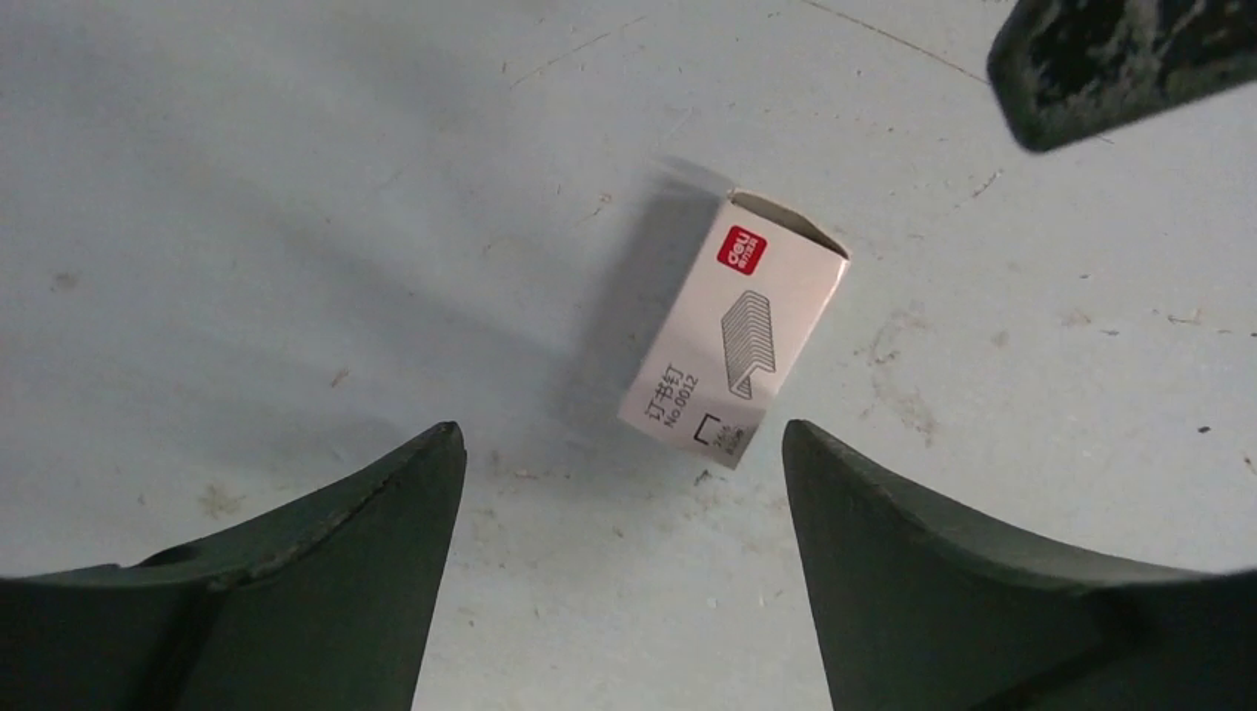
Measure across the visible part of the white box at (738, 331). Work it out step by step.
Actual size ~ 2.9 cm
Edges: (677, 301), (795, 360)
Apparent size = sqrt((795 - 677)**2 + (360 - 301)**2) = 132 px
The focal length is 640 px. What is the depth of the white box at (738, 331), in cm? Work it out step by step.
Depth = focal length * actual size / apparent size = 640 * 2.9 / 132 = 14.1 cm
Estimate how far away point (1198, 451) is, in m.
0.153
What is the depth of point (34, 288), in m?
0.168
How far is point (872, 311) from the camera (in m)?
0.152
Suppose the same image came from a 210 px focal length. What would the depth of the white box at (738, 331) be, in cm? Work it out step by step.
Depth = focal length * actual size / apparent size = 210 * 2.9 / 132 = 4.6 cm
